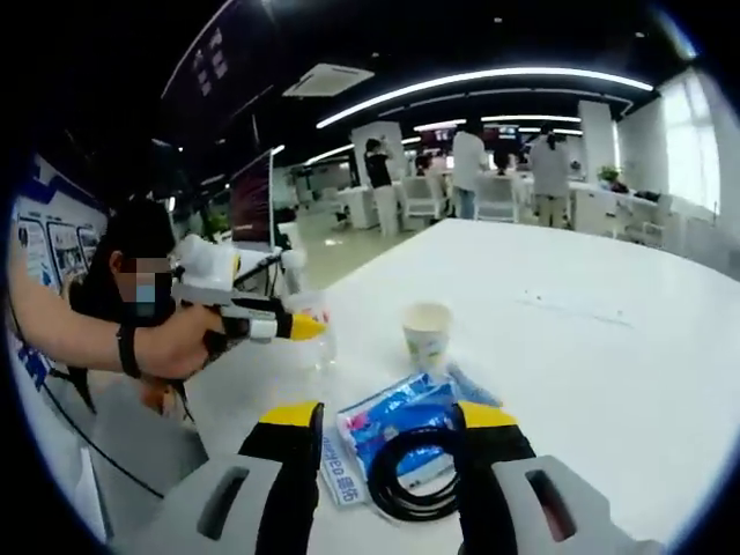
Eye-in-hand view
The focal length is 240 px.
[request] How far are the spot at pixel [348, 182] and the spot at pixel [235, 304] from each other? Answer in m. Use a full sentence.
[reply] The vector from the spot at pixel [348, 182] to the spot at pixel [235, 304] has a length of 5.12 m.
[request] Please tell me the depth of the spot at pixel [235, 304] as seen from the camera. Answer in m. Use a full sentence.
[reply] The spot at pixel [235, 304] is at a depth of 0.25 m.
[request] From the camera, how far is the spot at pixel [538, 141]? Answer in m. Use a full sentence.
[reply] Measured from the camera, the spot at pixel [538, 141] is 1.89 m away.
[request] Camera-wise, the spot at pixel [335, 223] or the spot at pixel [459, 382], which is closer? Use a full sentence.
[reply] For the spot at pixel [335, 223] versus the spot at pixel [459, 382], closer to the camera is the spot at pixel [459, 382].
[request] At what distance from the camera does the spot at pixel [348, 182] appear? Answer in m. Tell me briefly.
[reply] The spot at pixel [348, 182] sits 4.81 m from the camera.
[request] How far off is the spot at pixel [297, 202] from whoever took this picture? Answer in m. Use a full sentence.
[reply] The distance between the lens and the spot at pixel [297, 202] is 4.81 m.
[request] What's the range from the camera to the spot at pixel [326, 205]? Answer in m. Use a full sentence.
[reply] From the lens, the spot at pixel [326, 205] is about 4.72 m away.
